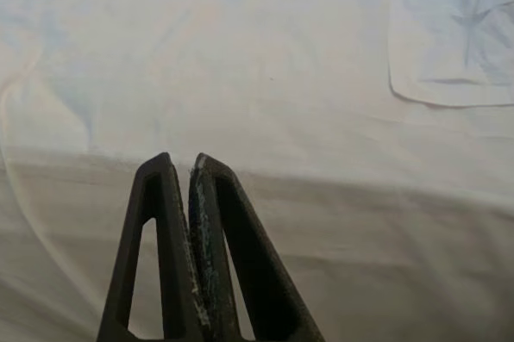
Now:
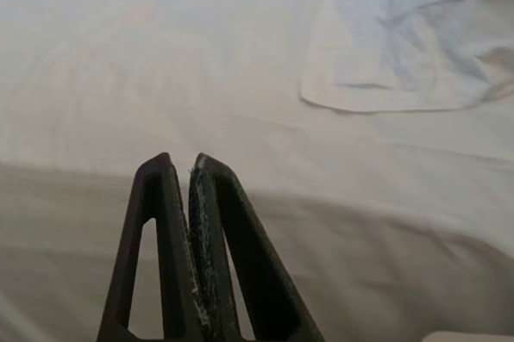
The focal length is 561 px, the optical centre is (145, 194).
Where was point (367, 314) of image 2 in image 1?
[465, 303]
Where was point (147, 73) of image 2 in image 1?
[239, 69]
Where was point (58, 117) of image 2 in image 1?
[157, 112]
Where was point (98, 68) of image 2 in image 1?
[188, 65]
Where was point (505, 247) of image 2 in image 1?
out of view
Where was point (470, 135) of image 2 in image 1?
out of view
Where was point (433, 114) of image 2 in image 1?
out of view
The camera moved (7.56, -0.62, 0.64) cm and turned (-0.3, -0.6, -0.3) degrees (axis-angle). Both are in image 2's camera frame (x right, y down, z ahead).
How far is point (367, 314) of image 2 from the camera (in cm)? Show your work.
Same point in image 1: (465, 303)
Lens distortion: small
Corrected for the turn = (465, 303) rotated by (0.3, 0.6, 0.3) degrees = (472, 302)
Disparity in x = 472 - 367 = 105 px
Pixels from centre = 472 - 145 = 327 px
Depth = (focal length * move right - pixels from centre * move ahead) / disparity = (561 * 7.56 - 327 * 0.64) / 105 = (4241.16 - 209.28) / 105 = 4031.88 / 105 = 38.4 cm
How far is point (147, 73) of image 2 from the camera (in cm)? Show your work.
Same point in image 1: (239, 69)
Lens distortion: small
Corrected for the turn = (239, 69) rotated by (0.3, 0.6, 0.3) degrees = (246, 66)
Disparity in x = 246 - 147 = 99 px
Pixels from centre = 246 - 145 = 101 px
Depth = (focal length * move right - pixels from centre * move ahead) / disparity = (561 * 7.56 - 101 * 0.64) / 99 = (4241.16 - 64.64) / 99 = 4176.52 / 99 = 42.2 cm
